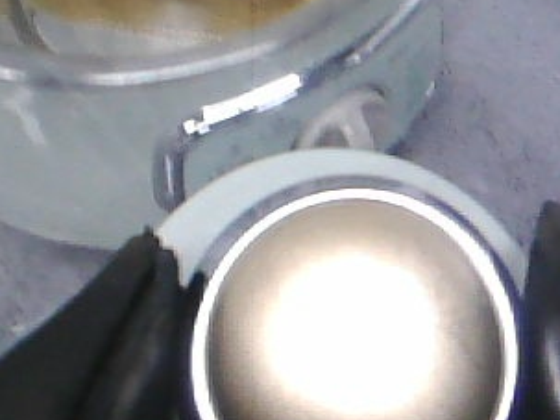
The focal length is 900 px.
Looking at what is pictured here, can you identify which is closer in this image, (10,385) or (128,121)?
(10,385)

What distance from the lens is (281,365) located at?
0.361 feet

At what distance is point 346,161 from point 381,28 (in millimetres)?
175

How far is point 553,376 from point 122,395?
0.046 metres

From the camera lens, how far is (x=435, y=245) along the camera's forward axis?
0.113 meters

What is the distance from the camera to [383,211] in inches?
4.52

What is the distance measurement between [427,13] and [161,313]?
0.223 metres

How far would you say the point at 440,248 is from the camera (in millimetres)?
113

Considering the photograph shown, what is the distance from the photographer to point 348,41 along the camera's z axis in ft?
0.931

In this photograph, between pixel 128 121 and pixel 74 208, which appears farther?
pixel 74 208

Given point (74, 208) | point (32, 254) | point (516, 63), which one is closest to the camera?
point (74, 208)

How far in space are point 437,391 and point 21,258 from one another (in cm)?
31.2

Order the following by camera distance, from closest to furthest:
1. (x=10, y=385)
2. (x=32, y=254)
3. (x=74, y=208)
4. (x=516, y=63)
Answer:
(x=10, y=385) → (x=74, y=208) → (x=32, y=254) → (x=516, y=63)

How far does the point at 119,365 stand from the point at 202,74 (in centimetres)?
18.2

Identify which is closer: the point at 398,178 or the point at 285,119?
the point at 398,178

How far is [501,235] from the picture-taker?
119 millimetres

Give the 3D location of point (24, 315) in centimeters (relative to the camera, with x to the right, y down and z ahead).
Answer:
(-10.1, 4.1, 38.4)

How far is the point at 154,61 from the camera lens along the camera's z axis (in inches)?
10.48

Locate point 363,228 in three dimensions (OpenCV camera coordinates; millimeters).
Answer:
(10, 2, 114)

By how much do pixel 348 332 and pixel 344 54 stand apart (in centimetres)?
18.6

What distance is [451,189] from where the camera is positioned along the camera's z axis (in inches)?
4.70

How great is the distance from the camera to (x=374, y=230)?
0.375ft

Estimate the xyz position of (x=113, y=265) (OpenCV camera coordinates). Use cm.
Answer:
(-1.9, 0.6, 11.0)
